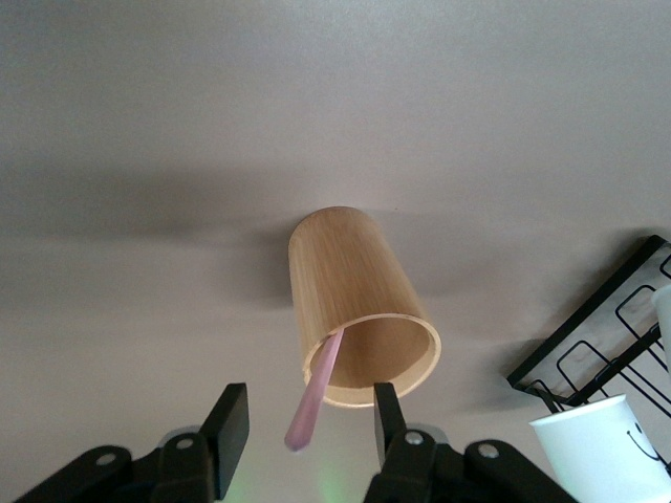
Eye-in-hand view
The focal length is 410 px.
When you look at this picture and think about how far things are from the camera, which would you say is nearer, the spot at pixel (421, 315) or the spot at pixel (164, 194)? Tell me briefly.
The spot at pixel (421, 315) is the nearer one.
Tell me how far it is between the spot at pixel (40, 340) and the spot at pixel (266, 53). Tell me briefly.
29.6 cm
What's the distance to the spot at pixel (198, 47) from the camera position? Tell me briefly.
Its depth is about 24.1 cm.
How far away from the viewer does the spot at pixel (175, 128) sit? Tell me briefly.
Looks like 26.4 cm.
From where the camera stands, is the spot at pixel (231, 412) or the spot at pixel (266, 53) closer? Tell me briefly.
the spot at pixel (231, 412)
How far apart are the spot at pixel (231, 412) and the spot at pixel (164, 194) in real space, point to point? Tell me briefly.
~19.9 cm
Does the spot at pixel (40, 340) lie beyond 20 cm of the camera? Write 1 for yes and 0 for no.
1
